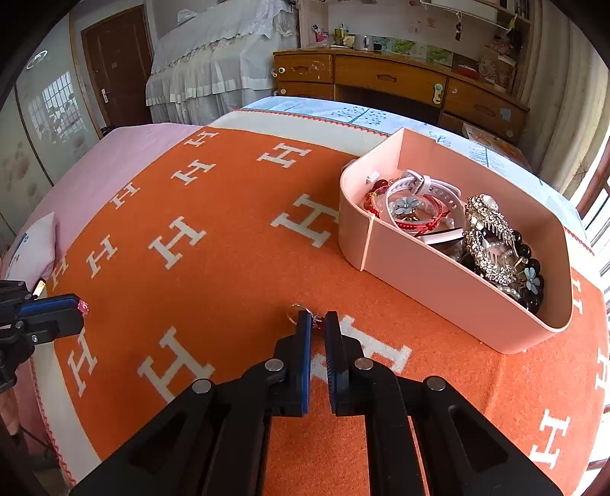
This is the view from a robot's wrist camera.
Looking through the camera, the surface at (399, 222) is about 15 cm away.
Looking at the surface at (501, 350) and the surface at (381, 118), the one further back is the surface at (381, 118).
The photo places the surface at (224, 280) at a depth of 15 cm.
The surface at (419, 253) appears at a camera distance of 11 cm.
